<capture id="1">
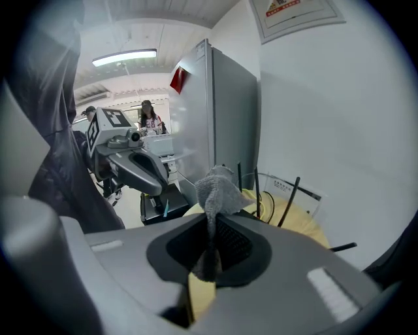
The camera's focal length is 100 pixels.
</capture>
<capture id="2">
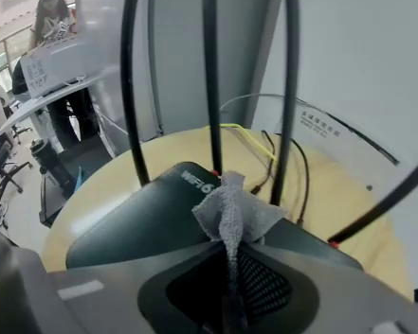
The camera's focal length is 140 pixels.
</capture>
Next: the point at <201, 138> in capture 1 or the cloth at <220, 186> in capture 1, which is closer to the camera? The cloth at <220, 186> in capture 1
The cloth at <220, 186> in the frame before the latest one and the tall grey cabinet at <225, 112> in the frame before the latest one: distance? About 19.6 inches
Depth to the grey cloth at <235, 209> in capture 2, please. About 4.0 inches
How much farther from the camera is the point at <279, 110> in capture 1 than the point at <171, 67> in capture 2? 4.7 inches
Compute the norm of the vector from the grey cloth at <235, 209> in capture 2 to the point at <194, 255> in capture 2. About 1.7 inches
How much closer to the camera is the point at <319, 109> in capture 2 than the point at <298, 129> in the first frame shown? 3.4 inches
